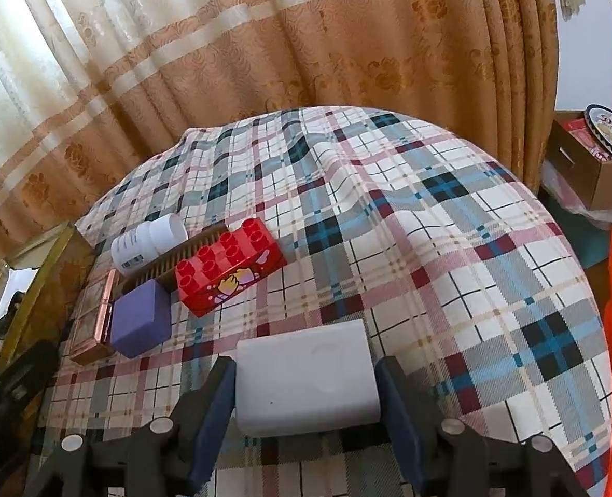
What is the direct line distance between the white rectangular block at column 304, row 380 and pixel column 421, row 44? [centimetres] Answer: The distance is about 67.1 centimetres.
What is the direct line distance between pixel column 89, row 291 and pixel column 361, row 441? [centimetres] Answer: The distance is about 27.4 centimetres.
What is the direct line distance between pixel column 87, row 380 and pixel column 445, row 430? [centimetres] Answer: The distance is about 22.3 centimetres.
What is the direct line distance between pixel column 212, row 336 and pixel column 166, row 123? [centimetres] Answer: The distance is about 50.7 centimetres.
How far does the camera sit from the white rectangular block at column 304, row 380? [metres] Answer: The camera is 0.103 metres from the white rectangular block at column 304, row 380.
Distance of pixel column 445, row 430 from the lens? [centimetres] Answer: Close to 6.8 centimetres.
